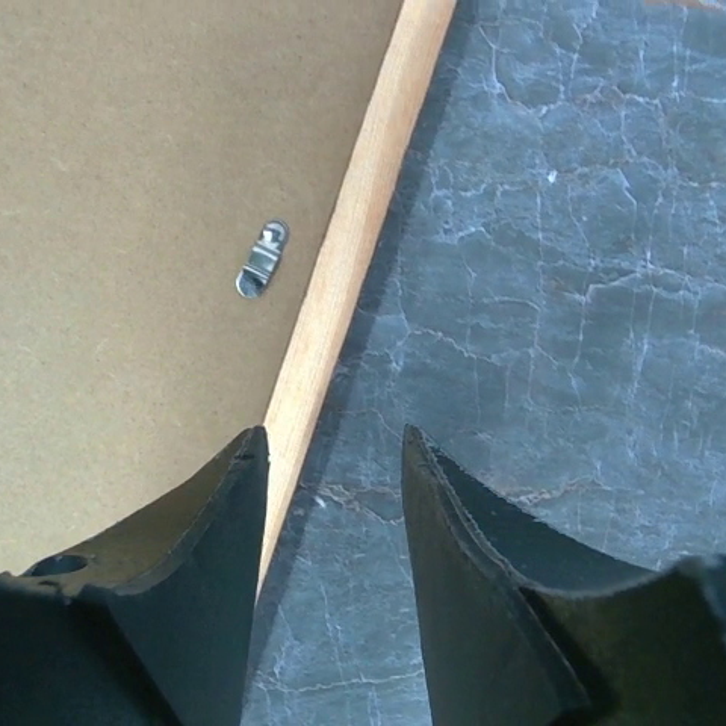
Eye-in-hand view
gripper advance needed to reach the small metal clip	0.066 m
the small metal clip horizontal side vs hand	left
